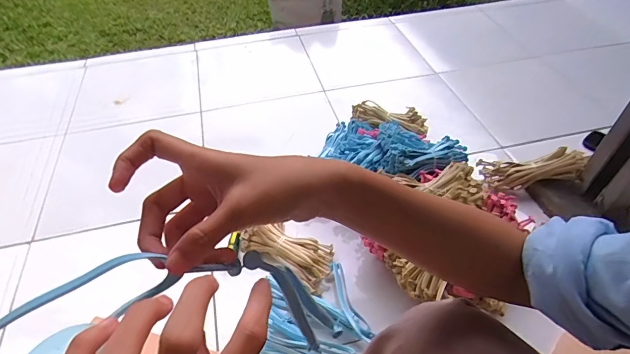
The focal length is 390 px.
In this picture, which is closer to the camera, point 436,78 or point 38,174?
point 38,174

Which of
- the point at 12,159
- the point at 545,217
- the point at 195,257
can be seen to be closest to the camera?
the point at 195,257

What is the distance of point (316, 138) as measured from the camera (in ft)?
3.949

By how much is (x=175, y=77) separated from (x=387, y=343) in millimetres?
1160

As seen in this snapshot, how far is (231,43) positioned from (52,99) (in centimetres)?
59.9

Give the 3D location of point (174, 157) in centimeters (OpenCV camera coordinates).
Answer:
(-8.8, -1.2, 24.7)

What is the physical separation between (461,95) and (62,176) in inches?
46.76

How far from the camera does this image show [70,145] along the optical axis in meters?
1.079

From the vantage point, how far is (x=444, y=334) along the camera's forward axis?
12.70 inches

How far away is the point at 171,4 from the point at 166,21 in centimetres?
17.9

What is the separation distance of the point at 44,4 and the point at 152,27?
0.702m

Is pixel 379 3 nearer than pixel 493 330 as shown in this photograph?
No

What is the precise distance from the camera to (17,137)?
107.9 cm

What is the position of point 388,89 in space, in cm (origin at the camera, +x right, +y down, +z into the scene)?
(23.6, -28.0, 126.1)

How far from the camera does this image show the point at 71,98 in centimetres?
121.4

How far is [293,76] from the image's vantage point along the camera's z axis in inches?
58.81

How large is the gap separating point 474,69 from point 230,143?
32.20 inches

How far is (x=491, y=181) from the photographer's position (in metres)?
0.925

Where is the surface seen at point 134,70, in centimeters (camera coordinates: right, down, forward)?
(-59.0, -34.8, 128.6)

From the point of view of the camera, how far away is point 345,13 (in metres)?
1.957

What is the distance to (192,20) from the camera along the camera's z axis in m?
2.090

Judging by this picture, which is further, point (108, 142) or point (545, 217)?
point (108, 142)

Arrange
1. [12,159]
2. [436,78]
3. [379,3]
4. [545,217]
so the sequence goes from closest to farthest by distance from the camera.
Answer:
[545,217] < [12,159] < [436,78] < [379,3]
